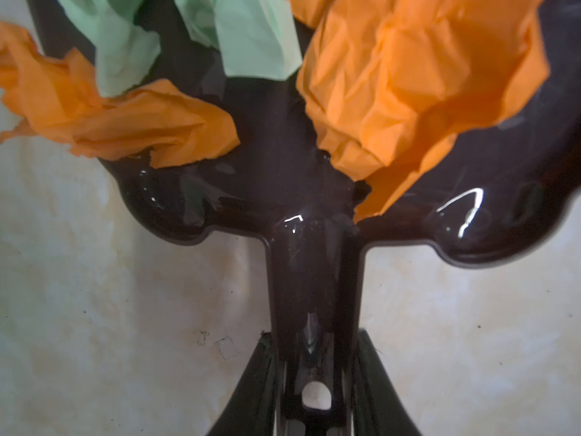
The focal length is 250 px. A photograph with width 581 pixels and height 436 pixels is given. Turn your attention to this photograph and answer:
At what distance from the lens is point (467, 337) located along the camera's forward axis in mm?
108

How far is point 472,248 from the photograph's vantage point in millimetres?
85

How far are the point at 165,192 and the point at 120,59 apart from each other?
0.040m

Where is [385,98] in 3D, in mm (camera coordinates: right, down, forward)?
(24, -28, 59)

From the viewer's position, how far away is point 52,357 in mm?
179

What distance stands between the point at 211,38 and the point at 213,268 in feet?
0.303

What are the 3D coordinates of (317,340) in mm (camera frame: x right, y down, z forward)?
(10, 41, 89)

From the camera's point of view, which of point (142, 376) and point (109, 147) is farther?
point (142, 376)

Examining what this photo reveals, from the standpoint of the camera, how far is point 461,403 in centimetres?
11.9

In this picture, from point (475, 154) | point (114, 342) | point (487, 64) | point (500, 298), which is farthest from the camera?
point (114, 342)

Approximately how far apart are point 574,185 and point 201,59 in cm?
12.8

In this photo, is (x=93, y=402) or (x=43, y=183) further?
(x=93, y=402)

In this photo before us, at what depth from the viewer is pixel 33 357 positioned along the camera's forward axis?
0.183 meters

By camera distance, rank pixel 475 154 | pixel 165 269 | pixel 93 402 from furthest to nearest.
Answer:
pixel 93 402 → pixel 165 269 → pixel 475 154

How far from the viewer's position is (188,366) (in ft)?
0.502

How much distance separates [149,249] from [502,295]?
16.6 centimetres

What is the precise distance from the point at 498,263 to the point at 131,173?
0.452 feet

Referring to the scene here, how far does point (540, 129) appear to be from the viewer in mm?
71

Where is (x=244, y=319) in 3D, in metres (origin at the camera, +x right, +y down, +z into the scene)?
(-0.023, 0.049, 0.133)

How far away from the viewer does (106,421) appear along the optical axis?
188 mm

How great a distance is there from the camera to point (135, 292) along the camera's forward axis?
14.4 cm

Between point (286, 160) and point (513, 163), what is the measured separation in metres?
0.076
